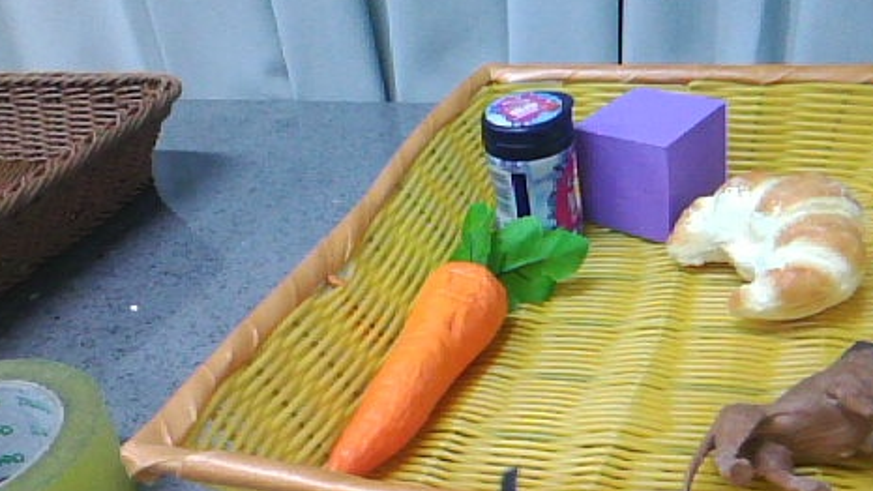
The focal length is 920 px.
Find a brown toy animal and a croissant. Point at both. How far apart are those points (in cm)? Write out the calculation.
Brown toy animal: at (866, 401), depth ~ 33.2 cm
Croissant: at (787, 229), depth ~ 43.3 cm
Offset in the image plane ~ 7.2 cm
Depth offset = 43.3 - 33.2 = 10.1 cm
Straight-line distance = sqrt(offset in the image plane**2 + depth offset**2) = sqrt(7.2**2 + 10.1**2) = 12.4 cm
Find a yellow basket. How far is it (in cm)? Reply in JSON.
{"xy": [600, 388], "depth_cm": 40.9}
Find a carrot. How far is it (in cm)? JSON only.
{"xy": [508, 267], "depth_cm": 46.4}
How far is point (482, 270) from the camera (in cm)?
43.2
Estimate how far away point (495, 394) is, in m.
0.411
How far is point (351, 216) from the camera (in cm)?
44.6
